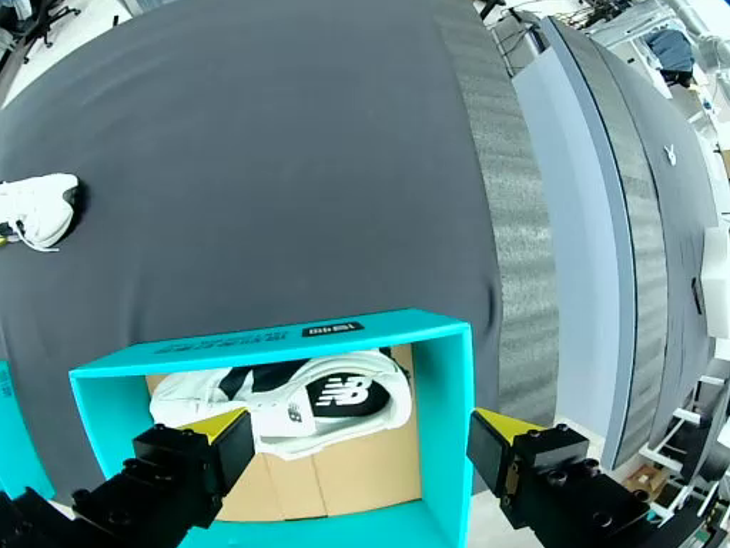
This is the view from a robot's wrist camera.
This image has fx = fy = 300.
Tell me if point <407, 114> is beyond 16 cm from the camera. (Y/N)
Y
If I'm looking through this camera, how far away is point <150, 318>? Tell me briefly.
30.6 cm from the camera.
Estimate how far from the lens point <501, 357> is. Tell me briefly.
About 39.2 cm from the camera.
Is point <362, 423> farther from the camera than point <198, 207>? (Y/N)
N
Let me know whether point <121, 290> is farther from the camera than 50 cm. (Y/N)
N
